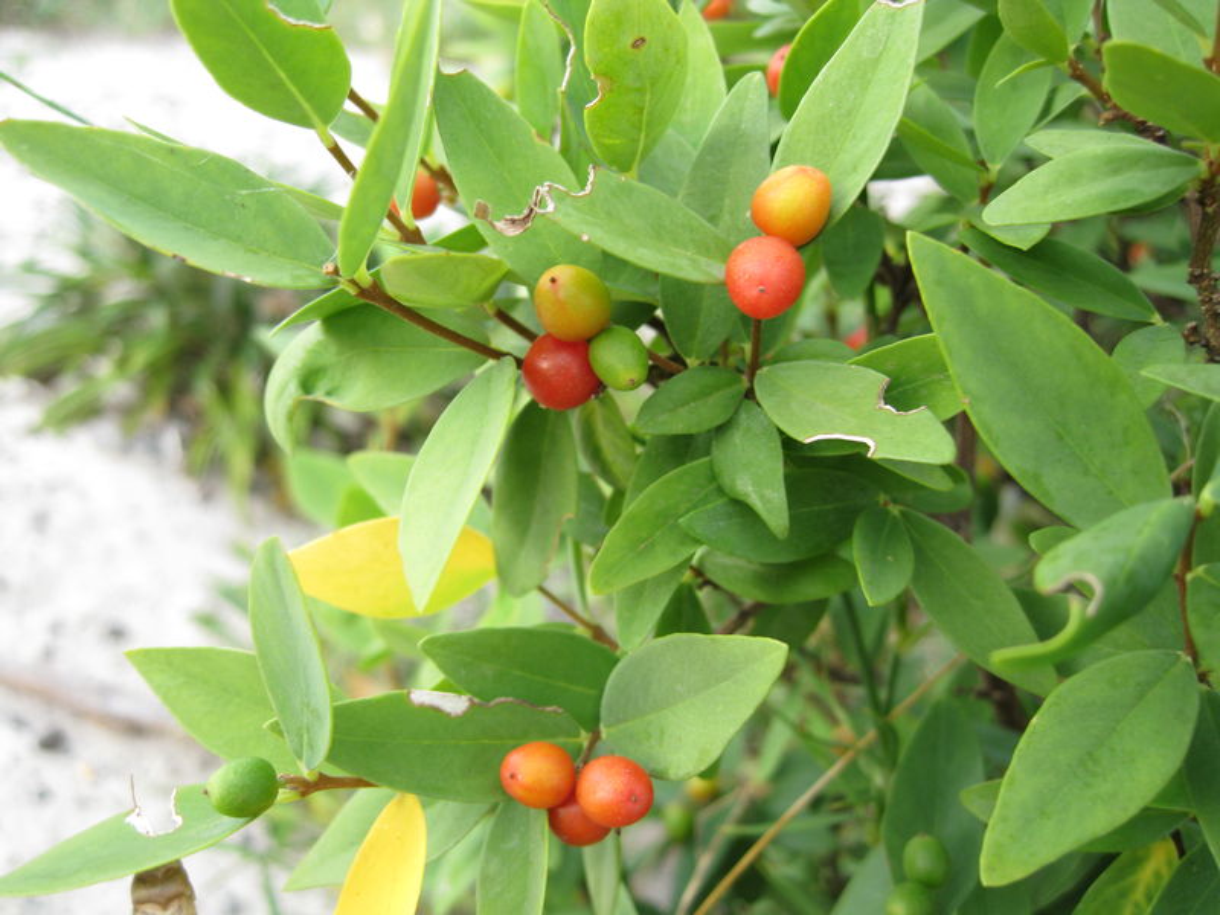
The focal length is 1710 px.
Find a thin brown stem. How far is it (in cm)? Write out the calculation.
Pixel: (427, 322)
Opposite edges: (357, 290), (519, 365)
Size in the image = sqrt((519 - 357)**2 + (365 - 290)**2) = 179 px
Actual size ~ 2.1 cm
Depth = focal length * actual size / size in the image = 1710 * 2.1 / 179 = 20.1 cm
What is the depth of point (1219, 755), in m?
0.19
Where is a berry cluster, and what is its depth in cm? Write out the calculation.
Pixel: (577, 790)
Opposite edges: (500, 770), (648, 809)
Size in the image = sqrt((648 - 500)**2 + (809 - 770)**2) = 153 px
Actual size ~ 1.9 cm
Depth = focal length * actual size / size in the image = 1710 * 1.9 / 153 = 21.2 cm
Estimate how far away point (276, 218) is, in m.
0.20
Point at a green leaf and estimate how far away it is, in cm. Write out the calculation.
Pixel: (1039, 391)
Opposite edges: (911, 235), (1133, 504)
Size in the image = sqrt((1133 - 911)**2 + (504 - 235)**2) = 349 px
Actual size ~ 3.7 cm
Depth = focal length * actual size / size in the image = 1710 * 3.7 / 349 = 18.1 cm
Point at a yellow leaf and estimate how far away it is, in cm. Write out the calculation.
Pixel: (380, 569)
Opposite edges: (293, 568), (494, 572)
Size in the image = sqrt((494 - 293)**2 + (572 - 568)**2) = 201 px
Actual size ~ 2.9 cm
Depth = focal length * actual size / size in the image = 1710 * 2.9 / 201 = 24.7 cm
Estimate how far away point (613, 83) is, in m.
0.20
